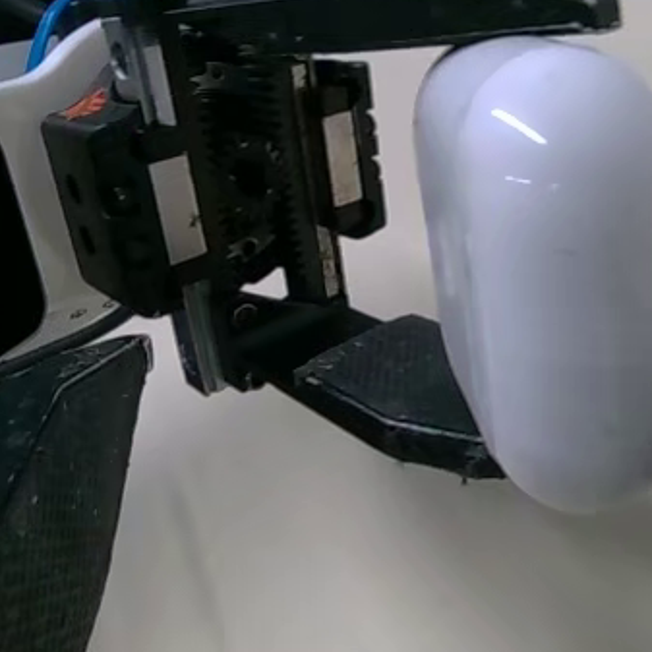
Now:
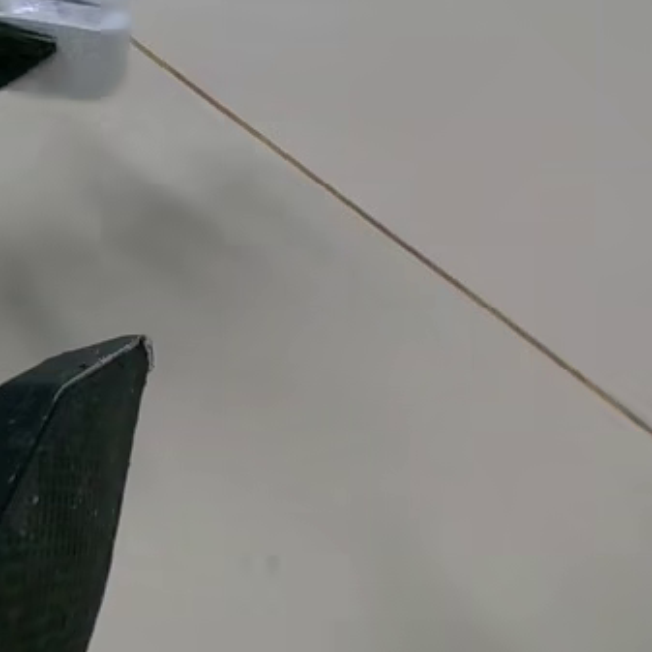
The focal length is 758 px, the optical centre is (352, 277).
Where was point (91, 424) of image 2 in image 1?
on the gripper
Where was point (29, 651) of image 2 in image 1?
on the gripper
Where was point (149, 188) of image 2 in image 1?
hidden
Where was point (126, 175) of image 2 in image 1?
hidden
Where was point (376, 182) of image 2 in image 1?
out of view
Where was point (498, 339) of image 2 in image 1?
out of view
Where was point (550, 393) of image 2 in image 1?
out of view
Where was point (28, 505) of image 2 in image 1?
on the gripper
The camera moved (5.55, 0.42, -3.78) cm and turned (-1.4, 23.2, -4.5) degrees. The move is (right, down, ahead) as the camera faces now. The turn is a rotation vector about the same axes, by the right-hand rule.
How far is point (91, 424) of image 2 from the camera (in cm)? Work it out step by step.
In image 1: it moves with the camera, so can't triangulate
Estimated depth ≈ 8.1 cm
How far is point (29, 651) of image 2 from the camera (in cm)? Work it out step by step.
In image 1: it moves with the camera, so can't triangulate
Estimated depth ≈ 6.4 cm
